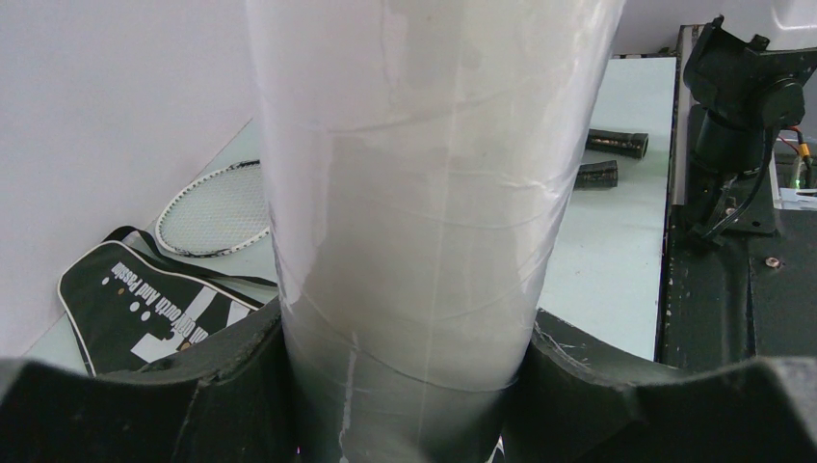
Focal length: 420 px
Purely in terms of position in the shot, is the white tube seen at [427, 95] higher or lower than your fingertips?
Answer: higher
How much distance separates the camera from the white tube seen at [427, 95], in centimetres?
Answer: 5 centimeters
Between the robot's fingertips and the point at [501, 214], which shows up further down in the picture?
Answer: the robot's fingertips
